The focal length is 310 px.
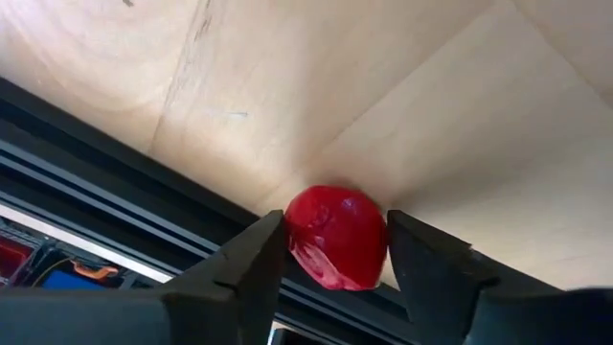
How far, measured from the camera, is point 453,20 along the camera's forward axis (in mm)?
63

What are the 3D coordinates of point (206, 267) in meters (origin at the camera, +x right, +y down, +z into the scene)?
(-0.022, 0.020, 0.066)

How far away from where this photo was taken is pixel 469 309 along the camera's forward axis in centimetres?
6.1

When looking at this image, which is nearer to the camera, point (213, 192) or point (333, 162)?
point (333, 162)

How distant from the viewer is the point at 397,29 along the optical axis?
0.067m

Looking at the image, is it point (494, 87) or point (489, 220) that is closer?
point (494, 87)

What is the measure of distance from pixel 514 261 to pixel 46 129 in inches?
7.33

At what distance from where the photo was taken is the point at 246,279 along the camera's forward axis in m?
0.063

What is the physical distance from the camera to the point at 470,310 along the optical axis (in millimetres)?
60

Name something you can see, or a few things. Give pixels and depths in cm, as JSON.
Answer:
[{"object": "black frame rail", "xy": [116, 182], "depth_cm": 11.5}, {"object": "tiny red fruit", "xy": [335, 236], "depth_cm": 9.8}]

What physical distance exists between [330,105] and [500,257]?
3.78 inches

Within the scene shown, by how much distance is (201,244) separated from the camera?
13.1 centimetres

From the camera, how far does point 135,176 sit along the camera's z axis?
0.121 metres

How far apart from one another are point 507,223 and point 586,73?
5.9 centimetres

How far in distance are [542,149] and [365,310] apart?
113mm

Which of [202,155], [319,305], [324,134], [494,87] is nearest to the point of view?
[494,87]

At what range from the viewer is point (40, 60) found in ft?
0.324

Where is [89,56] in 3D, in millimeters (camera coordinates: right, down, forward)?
(-66, -36, 92)
